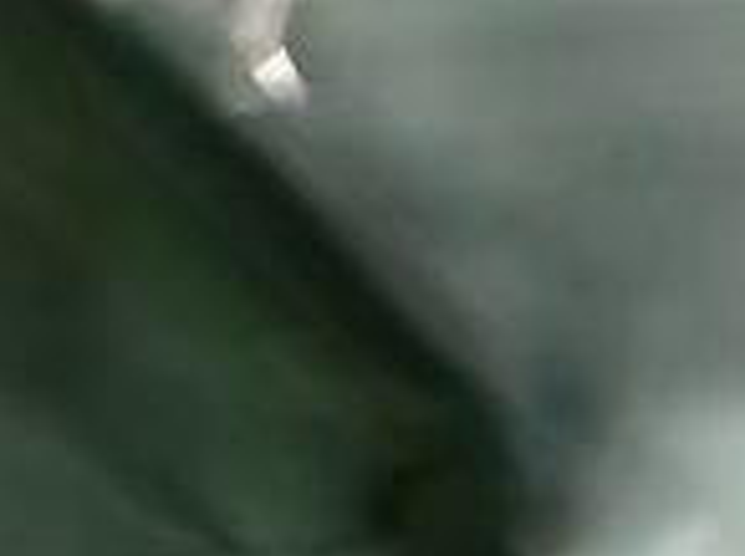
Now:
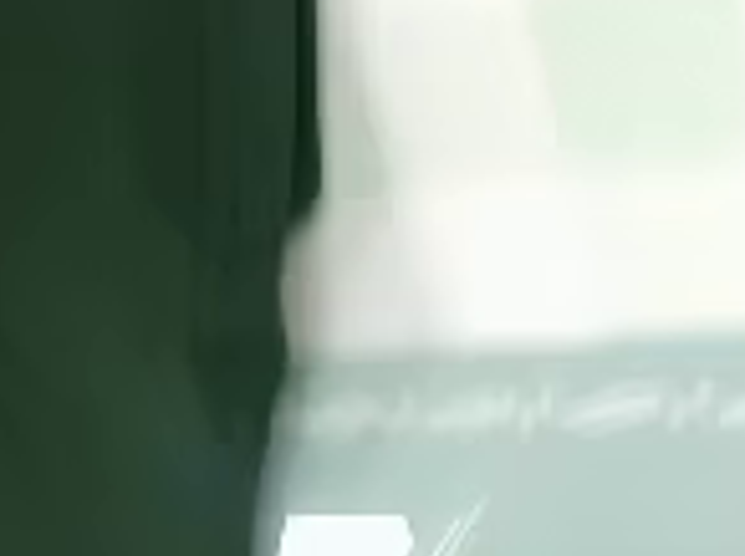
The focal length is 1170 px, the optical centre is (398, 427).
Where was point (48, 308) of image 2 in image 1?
out of view
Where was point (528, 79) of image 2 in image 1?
out of view
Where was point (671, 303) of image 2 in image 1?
out of view
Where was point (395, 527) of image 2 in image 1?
out of view
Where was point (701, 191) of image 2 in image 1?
out of view
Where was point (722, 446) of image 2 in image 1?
out of view
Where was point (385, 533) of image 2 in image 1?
out of view
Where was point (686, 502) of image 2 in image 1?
out of view
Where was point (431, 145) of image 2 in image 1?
out of view
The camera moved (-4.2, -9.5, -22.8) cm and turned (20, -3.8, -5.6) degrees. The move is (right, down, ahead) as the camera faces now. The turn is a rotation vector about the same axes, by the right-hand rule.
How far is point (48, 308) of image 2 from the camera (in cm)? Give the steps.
Match in image 1: out of view, so can't triangulate
Depth ≈ 30.2 cm
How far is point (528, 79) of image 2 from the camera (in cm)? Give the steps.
Match in image 1: out of view, so can't triangulate
Depth ≈ 24.0 cm
